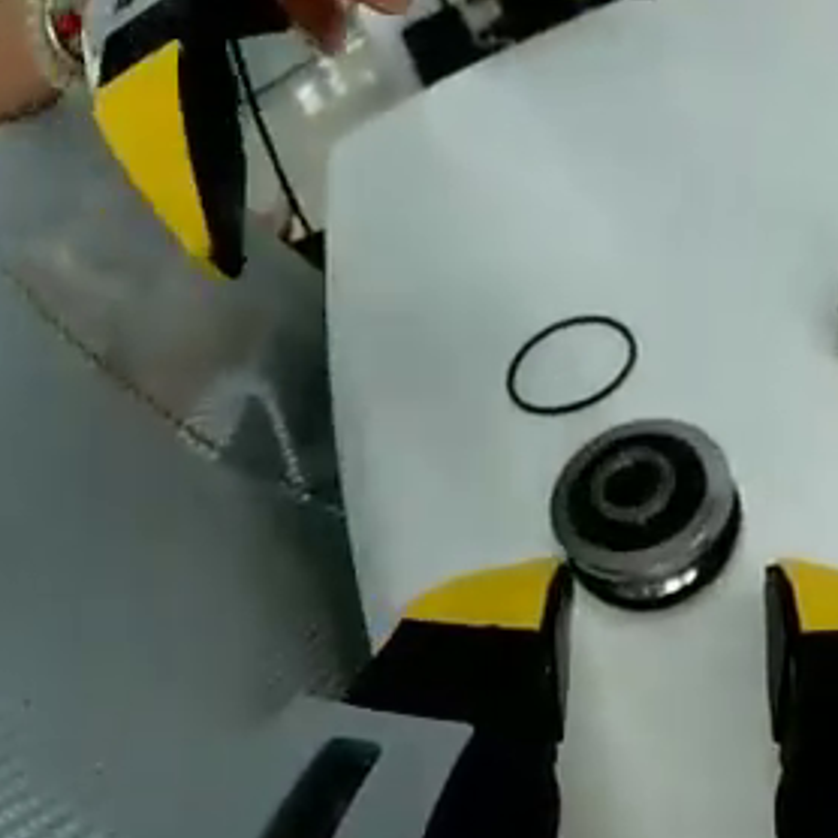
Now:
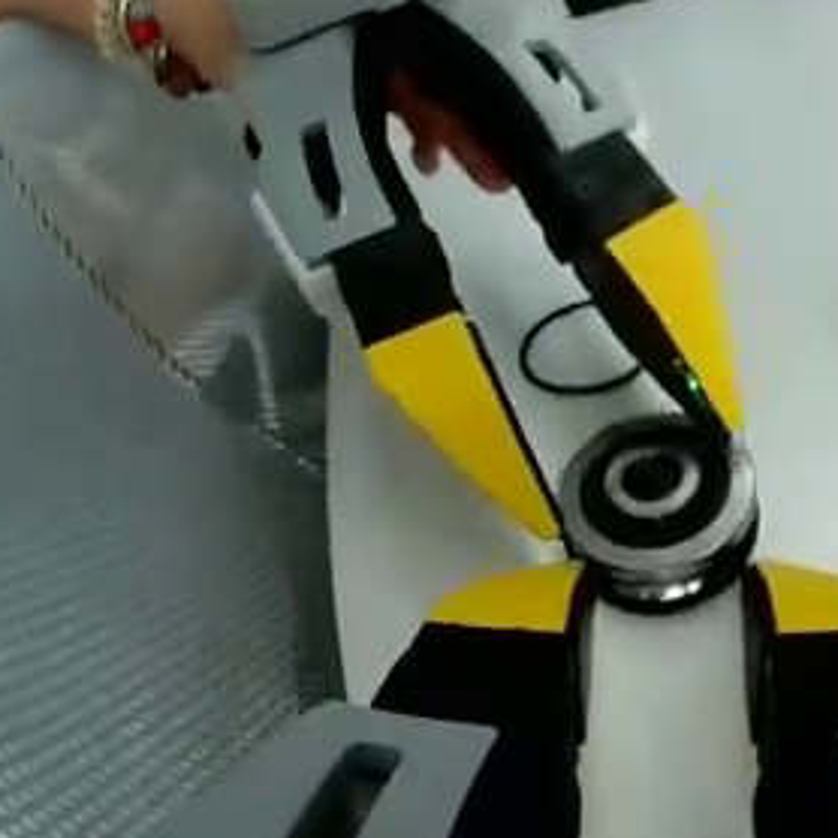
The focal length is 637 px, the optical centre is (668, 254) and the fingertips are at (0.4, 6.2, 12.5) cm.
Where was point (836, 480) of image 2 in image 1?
[811, 463]
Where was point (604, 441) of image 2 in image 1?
[588, 453]
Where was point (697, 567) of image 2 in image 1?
[681, 564]
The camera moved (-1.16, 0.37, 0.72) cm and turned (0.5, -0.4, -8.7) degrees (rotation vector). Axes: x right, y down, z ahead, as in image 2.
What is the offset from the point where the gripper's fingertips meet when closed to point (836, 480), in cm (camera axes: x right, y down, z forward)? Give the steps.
Same point in image 1: (811, 463)
Lens distortion: too large to triangulate
Depth ≈ 13.7 cm
Right of the camera ≈ 3.9 cm
Down from the camera ≈ 5.2 cm
From the fingertips = (right, down, depth) - fingertips = (3.9, 5.2, 13.7) - (0.4, 6.2, 12.5) = (3.5, -1.0, 1.2) cm
Between the fingers? maybe
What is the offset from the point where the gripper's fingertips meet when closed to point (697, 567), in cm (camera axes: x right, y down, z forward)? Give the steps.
Same point in image 1: (681, 564)
Lens distortion: too large to triangulate
Depth ≈ 10.9 cm
Right of the camera ≈ 0.5 cm
Down from the camera ≈ 5.9 cm
From the fingertips = (right, down, depth) - fingertips = (0.5, 5.9, 10.9) - (0.4, 6.2, 12.5) = (0.1, -0.3, -1.6) cm
Between the fingers? yes
